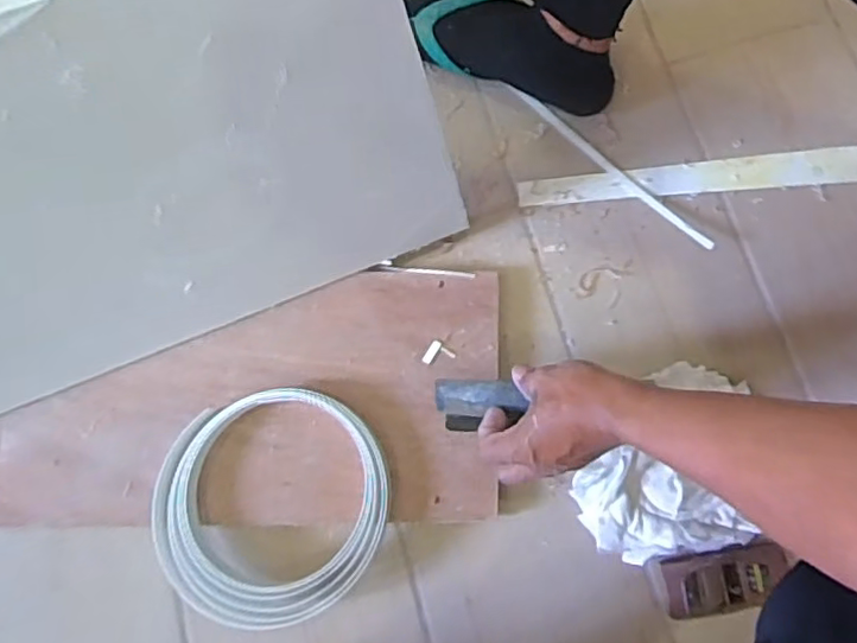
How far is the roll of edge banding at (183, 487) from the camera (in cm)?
61.3
